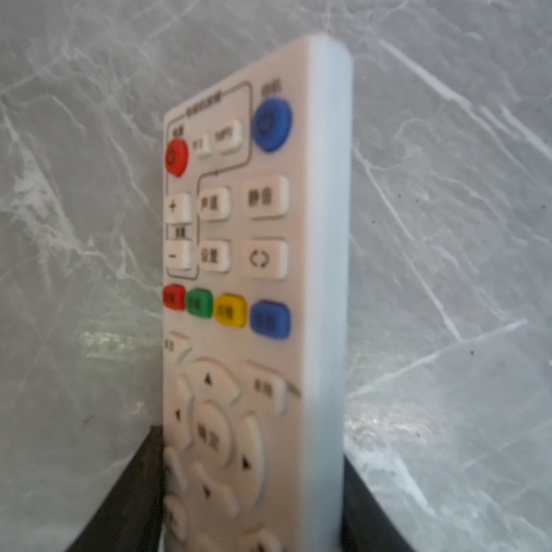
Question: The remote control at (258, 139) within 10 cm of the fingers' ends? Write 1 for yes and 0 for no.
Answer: 1

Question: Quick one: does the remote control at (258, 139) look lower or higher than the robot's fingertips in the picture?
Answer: higher

